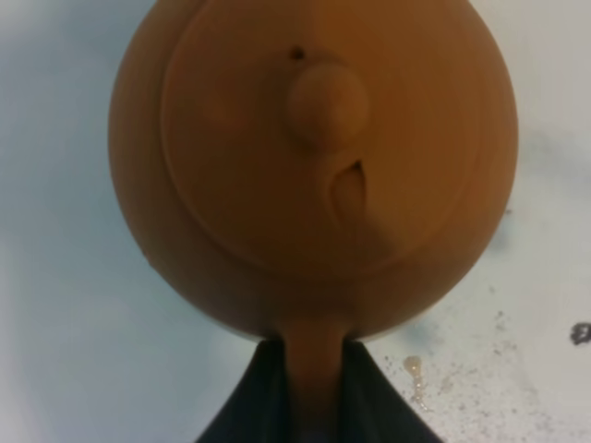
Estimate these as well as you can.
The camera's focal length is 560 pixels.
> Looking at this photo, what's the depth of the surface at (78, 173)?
The camera is 17.9 centimeters from the surface at (78, 173).
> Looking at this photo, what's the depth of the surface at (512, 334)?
The camera is 17.5 centimeters from the surface at (512, 334).
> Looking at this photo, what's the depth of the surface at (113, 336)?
The camera is 18.3 centimeters from the surface at (113, 336).
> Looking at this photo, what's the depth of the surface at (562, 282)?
The camera is 17.3 centimeters from the surface at (562, 282).
